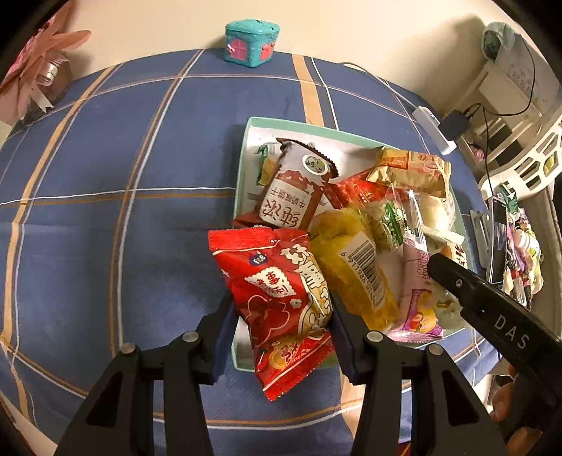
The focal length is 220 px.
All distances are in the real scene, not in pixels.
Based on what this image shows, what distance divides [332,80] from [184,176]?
0.328 metres

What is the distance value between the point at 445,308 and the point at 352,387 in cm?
10.9

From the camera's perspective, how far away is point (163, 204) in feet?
0.596

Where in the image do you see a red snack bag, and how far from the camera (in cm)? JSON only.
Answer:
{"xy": [281, 298], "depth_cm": 9.4}

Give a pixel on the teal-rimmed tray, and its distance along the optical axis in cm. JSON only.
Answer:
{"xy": [242, 168], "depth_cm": 18.1}

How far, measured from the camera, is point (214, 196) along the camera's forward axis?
19.4 cm

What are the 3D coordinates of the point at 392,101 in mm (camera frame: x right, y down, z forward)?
(239, -297, 343)

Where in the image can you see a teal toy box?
[251,42]

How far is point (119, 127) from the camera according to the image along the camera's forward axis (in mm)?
199

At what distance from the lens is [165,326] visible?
14.8cm

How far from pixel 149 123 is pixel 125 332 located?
24.1 cm

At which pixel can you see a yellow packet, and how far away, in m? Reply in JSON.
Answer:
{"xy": [355, 277], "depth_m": 0.124}

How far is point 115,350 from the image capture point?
12.8 centimetres

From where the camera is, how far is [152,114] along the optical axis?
8.40 inches

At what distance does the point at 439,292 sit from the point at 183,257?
0.669 feet

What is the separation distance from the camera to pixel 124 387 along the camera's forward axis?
0.044 meters

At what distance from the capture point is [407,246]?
0.168 metres

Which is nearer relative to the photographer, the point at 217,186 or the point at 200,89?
the point at 217,186

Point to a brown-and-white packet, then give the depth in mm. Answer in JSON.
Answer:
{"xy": [295, 196], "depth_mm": 156}

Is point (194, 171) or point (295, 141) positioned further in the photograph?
point (194, 171)

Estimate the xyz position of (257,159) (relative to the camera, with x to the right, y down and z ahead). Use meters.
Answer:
(-0.022, -0.079, 0.199)

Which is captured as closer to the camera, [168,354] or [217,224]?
[168,354]
